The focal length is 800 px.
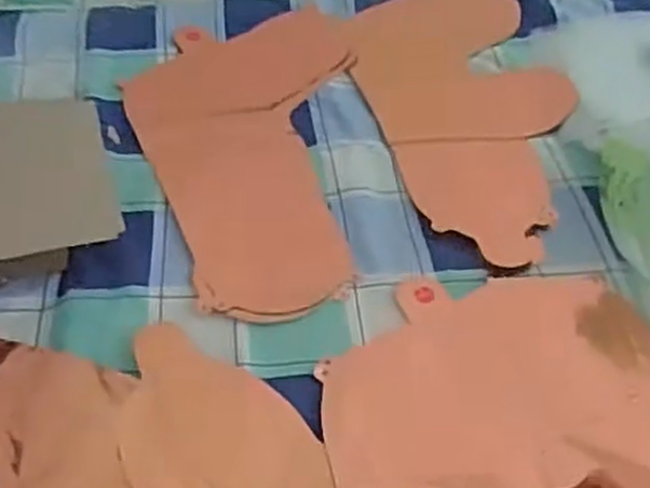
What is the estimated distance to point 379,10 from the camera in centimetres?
91.3

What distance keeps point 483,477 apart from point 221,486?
6.48 inches

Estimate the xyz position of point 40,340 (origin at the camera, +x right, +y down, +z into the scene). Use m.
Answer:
(-0.203, 0.069, 0.569)

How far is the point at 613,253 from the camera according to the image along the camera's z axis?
0.643 metres

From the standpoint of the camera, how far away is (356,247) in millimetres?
642

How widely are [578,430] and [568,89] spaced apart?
1.254ft

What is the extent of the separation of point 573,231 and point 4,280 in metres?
0.452

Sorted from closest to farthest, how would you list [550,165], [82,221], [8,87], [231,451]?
[231,451]
[82,221]
[550,165]
[8,87]

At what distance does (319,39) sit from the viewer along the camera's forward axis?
34.56 inches

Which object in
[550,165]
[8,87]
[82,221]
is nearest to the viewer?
[82,221]

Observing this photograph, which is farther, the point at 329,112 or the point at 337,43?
the point at 337,43

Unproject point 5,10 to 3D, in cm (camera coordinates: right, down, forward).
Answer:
(-34.9, -25.5, 88.7)

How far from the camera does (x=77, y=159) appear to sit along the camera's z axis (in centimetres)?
66.4

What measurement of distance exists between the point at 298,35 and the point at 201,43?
10.5 centimetres

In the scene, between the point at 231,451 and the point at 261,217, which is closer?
the point at 231,451

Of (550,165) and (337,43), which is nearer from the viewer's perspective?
(550,165)

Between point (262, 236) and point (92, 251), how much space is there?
0.135 meters

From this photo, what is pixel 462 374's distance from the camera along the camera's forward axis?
22.02 inches

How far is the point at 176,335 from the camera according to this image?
1.873 ft

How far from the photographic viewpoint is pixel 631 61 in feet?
2.665

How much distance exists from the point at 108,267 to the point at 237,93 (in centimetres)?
27.3

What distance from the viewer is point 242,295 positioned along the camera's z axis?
606mm

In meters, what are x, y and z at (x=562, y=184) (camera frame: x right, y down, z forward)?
(0.206, -0.052, 0.704)
